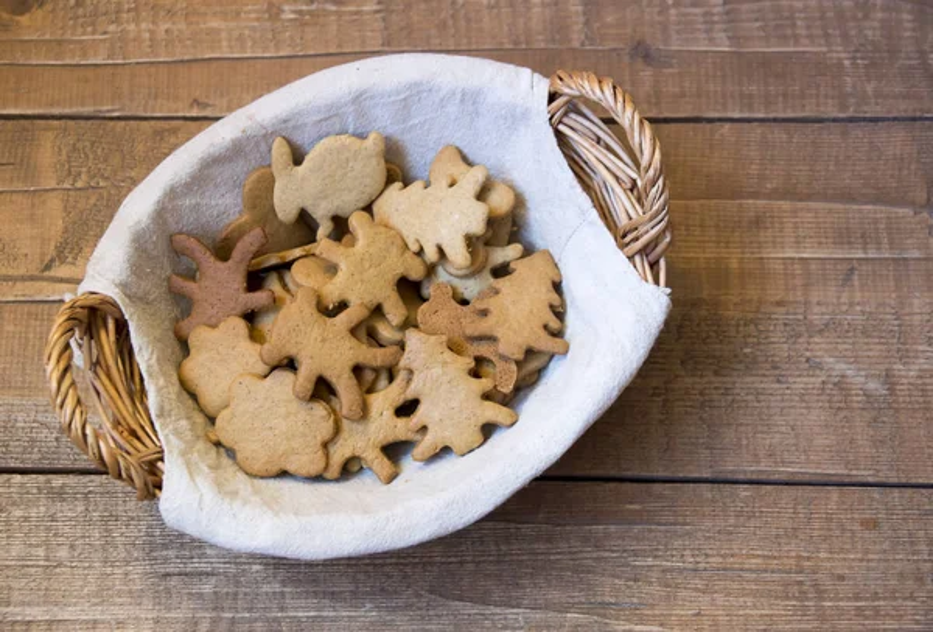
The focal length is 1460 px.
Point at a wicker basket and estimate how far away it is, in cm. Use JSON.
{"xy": [115, 361], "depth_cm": 77.6}
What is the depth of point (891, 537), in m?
0.875
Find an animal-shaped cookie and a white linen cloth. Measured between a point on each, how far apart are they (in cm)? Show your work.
Animal-shaped cookie: at (324, 349), depth ≈ 79.4 cm
White linen cloth: at (411, 143), depth ≈ 85.3 cm
Gap in the image plane ≈ 12.7 cm
Depth gap = 85.3 − 79.4 = 5.9 cm
Total distance = √(gap in the image plane² + depth gap²) = √(12.7² + 5.9²) = 14.0 cm
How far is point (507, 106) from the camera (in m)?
0.825
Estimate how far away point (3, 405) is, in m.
0.879
